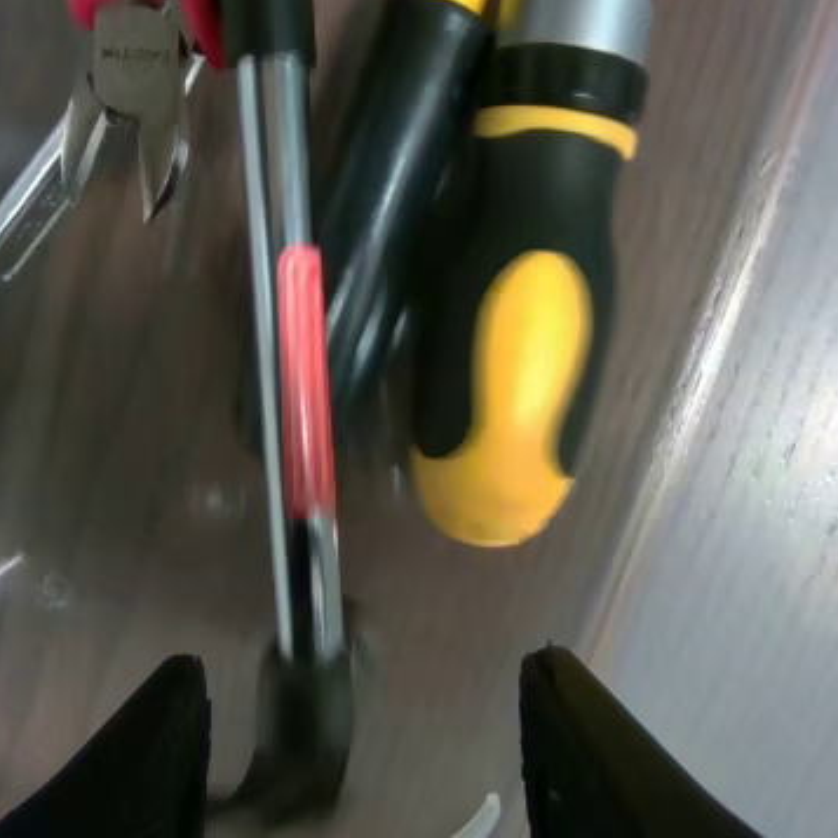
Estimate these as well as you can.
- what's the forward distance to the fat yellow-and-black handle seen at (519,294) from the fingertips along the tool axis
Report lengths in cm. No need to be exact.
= 3
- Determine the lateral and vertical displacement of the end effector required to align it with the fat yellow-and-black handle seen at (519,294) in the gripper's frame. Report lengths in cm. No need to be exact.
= 2 right; 4 up
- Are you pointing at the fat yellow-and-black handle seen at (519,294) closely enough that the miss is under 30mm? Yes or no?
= no
